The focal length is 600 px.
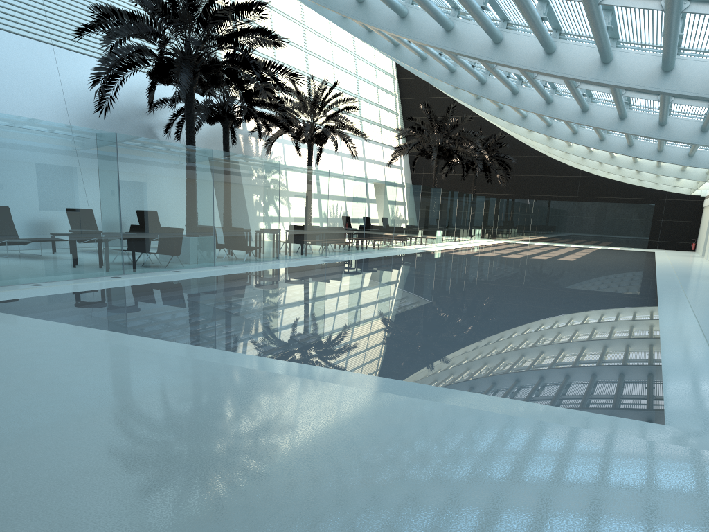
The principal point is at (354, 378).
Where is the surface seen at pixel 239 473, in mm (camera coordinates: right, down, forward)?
(-646, 532, 3382)

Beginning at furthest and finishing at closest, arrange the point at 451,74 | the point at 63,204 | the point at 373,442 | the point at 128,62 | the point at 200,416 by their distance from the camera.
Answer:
the point at 451,74 → the point at 128,62 → the point at 63,204 → the point at 200,416 → the point at 373,442

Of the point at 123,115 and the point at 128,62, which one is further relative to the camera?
the point at 123,115

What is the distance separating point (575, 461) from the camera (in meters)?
3.78

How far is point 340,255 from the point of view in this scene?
20112 mm

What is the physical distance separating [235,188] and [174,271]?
10.0ft

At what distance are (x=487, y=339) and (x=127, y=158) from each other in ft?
26.8

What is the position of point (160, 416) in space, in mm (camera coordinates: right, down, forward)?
(-1352, 267, 4218)

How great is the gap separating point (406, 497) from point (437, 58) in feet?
50.3

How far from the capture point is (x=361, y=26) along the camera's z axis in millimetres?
17741

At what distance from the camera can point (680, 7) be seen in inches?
274

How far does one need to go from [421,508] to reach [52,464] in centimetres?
206

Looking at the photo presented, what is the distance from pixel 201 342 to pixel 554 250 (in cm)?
2802

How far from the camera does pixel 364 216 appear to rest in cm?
2156

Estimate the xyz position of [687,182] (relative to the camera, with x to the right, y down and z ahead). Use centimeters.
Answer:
(1684, -989, 3050)

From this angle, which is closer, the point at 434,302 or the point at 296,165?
the point at 434,302

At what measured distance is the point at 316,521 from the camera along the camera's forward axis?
2.90 meters

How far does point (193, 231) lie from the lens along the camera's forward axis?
13644mm

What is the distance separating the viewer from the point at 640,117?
1522cm

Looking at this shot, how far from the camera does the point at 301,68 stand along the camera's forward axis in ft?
99.3

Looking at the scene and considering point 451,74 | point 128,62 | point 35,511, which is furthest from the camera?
point 451,74

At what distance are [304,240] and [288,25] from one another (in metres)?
17.4

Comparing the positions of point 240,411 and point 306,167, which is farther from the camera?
point 306,167
